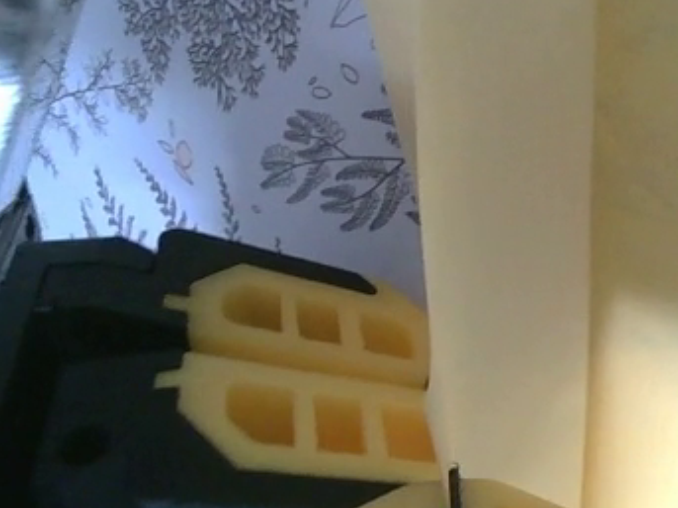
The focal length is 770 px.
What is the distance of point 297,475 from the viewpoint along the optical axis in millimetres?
103

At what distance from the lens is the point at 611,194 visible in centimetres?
11.5

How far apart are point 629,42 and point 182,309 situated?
0.078 metres

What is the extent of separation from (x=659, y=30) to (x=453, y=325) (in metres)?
0.053

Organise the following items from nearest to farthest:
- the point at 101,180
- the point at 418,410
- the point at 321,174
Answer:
the point at 418,410, the point at 321,174, the point at 101,180

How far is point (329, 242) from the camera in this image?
17.3 cm

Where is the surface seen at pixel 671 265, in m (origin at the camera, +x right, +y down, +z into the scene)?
(0.049, 0.002, 0.110)

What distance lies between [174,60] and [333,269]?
0.091 meters

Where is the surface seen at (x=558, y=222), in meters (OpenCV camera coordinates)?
(0.033, -0.005, 0.112)

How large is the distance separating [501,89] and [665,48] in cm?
2.4

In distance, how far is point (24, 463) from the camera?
0.107 meters

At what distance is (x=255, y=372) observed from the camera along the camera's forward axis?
11.6 cm

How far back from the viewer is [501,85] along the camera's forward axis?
0.107m

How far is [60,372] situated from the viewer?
0.367 feet

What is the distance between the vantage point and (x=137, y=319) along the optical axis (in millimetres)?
117

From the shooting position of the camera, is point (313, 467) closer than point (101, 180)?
Yes

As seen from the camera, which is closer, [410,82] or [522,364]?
[522,364]

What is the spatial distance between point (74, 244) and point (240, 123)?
71 millimetres

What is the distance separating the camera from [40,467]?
9.9cm

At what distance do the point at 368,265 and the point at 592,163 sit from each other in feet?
0.205

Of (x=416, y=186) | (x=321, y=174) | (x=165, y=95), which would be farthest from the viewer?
(x=165, y=95)

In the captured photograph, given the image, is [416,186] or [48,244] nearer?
[48,244]

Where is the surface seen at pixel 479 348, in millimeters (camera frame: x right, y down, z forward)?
(21, 14, 116)
